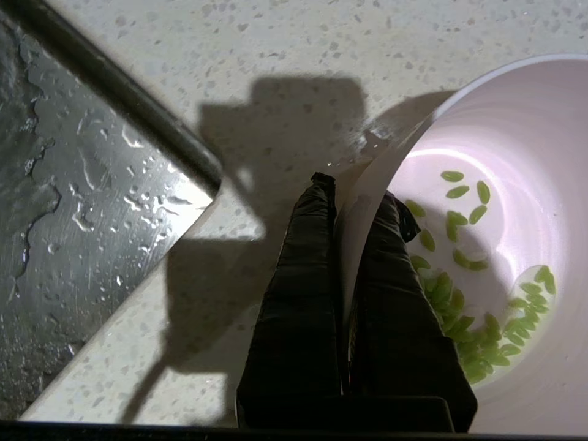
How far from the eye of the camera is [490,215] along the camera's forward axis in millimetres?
161

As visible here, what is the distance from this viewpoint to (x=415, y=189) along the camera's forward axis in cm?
16.0

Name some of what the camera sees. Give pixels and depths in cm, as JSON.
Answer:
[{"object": "bowl", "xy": [483, 343], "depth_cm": 15.6}]

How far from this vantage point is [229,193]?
160 mm

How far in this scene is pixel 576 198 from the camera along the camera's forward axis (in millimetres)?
149

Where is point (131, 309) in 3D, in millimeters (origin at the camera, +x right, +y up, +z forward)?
(-63, -35, 156)

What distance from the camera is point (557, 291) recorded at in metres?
0.155

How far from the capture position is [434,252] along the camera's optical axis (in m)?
0.161

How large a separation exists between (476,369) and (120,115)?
0.169 m

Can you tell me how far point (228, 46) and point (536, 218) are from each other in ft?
0.463

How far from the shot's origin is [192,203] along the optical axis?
15.8cm

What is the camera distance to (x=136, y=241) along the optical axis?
15.4cm

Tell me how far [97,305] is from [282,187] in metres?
0.085

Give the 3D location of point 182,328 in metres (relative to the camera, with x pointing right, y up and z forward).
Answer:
(-0.044, -0.043, 0.158)

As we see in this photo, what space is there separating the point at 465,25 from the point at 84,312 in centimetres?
19.7
